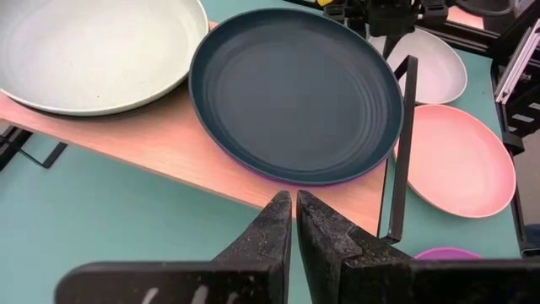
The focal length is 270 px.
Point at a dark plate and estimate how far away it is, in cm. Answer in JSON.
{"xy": [295, 92], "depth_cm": 28.0}
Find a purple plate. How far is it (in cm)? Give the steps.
Position in the image: (445, 252)
Endpoints: (419, 253), (474, 253)
Apparent size = 474 - 419 = 55 px
True size ≈ 7.5 cm
Distance = focal length * true size / apparent size = 270 * 7.5 / 55 = 36.8 cm
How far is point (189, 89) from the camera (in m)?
0.235
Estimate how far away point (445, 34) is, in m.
0.573
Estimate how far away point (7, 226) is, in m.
0.338
